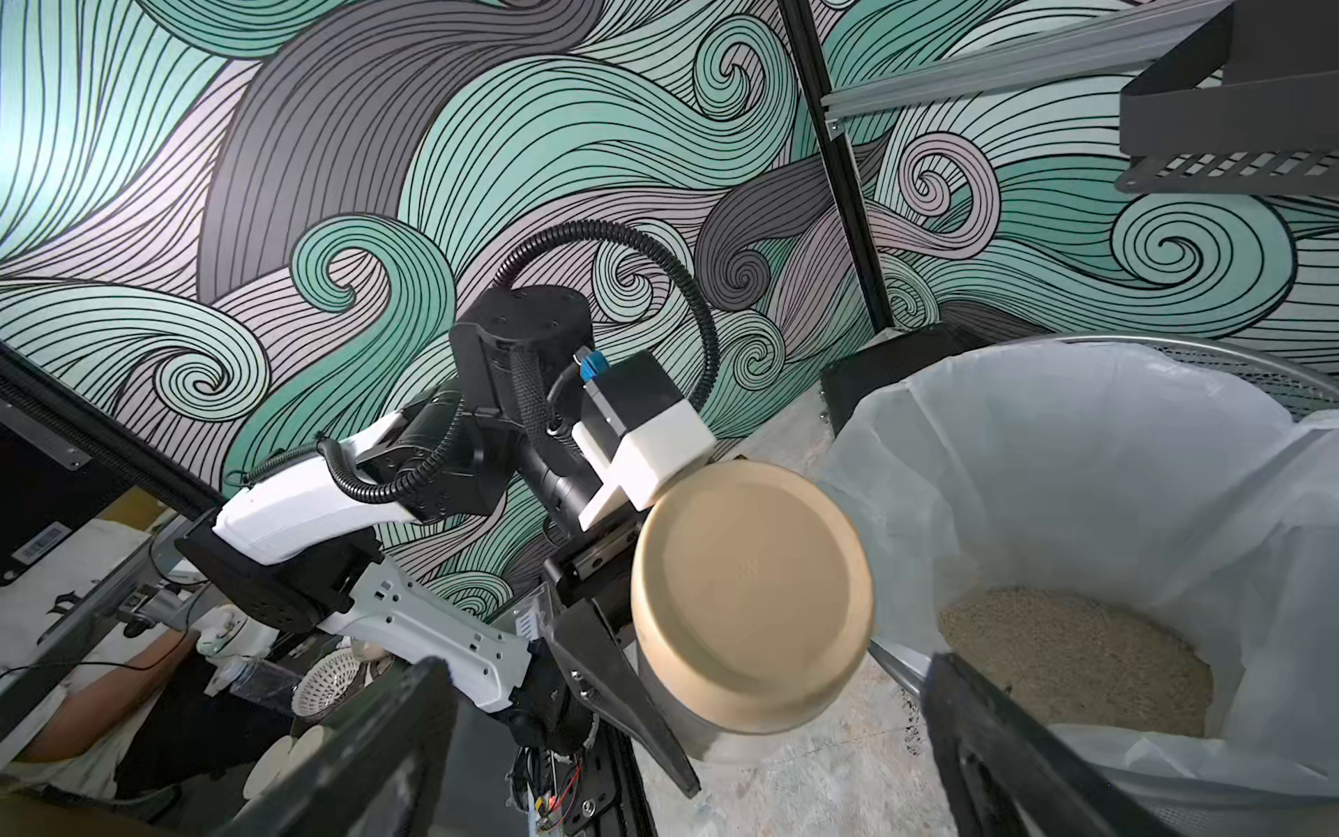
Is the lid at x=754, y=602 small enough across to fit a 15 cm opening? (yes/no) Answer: Yes
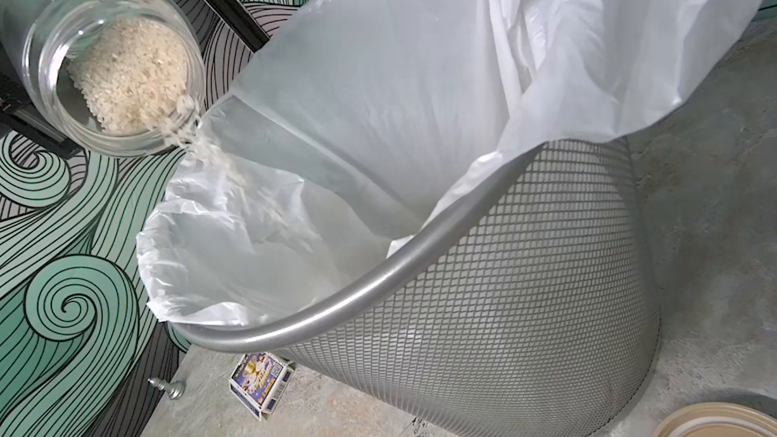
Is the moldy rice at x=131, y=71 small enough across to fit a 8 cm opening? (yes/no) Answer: Yes
